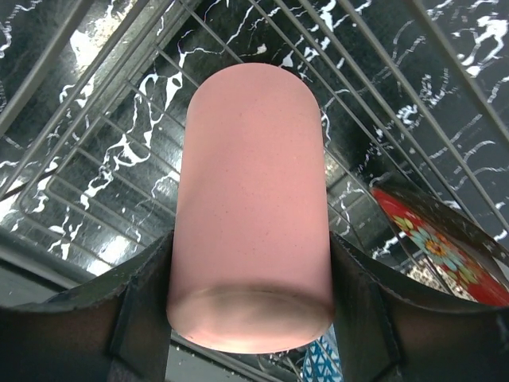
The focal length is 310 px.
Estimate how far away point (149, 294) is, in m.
0.093
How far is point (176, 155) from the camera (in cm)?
25.4
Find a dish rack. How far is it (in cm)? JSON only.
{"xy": [96, 158], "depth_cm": 24.8}
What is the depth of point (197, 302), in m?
0.098
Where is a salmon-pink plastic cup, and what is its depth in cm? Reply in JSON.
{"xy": [251, 280], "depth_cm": 9.5}
